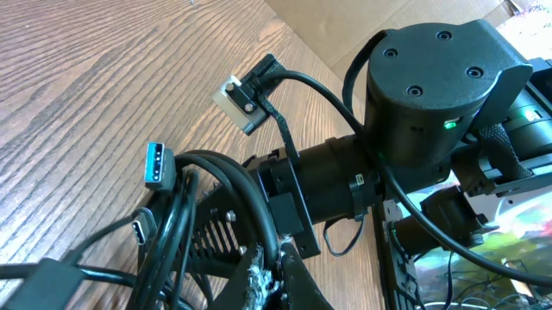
Input: depth from camera for the spot at 293,49
Output: About 0.733 m from the camera.
Input: I want to know how far the spot at 249,195 is from the camera.
Output: Looks like 0.100 m.
Input: Need depth of the spot at 456,206 from the camera.
Output: Roughly 0.393 m.
Input: i need the depth for the spot at 306,220
Output: 0.167 m, roughly.
